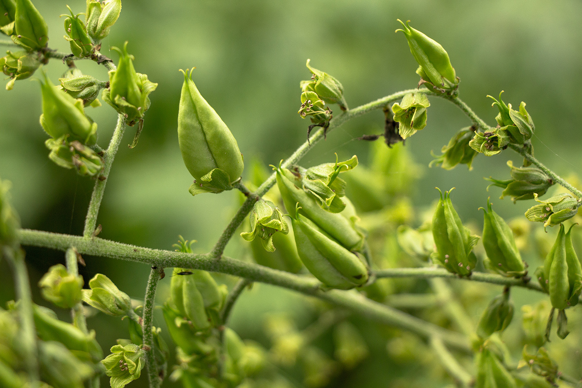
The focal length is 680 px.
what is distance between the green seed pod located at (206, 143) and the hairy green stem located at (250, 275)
About 3.1 centimeters
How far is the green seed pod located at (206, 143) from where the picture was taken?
About 12.8 centimeters
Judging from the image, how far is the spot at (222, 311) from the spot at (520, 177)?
About 7.1 centimeters
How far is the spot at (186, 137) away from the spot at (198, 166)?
About 0.6 centimeters
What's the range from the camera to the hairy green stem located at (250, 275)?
About 14.2 centimeters
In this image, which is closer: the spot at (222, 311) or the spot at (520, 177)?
The spot at (520, 177)
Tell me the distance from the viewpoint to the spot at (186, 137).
About 12.6 centimeters
